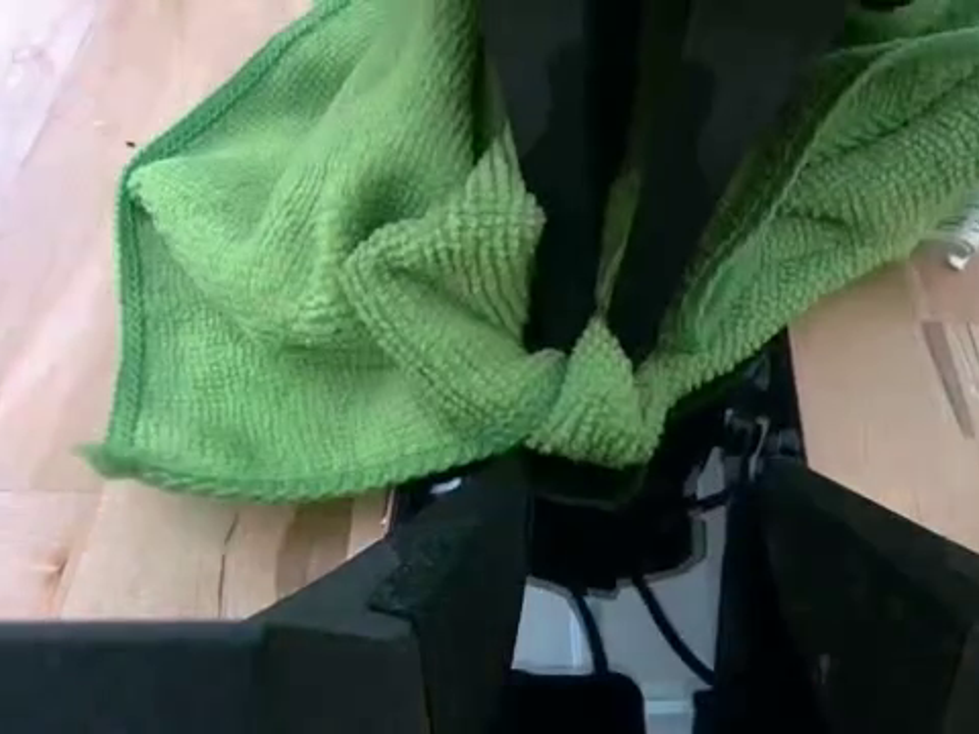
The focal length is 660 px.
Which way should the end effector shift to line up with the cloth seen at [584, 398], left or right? left
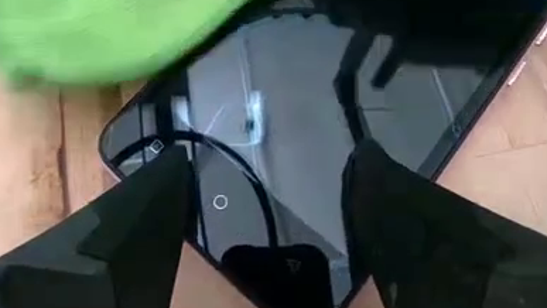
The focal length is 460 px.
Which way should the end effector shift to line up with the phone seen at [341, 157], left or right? right
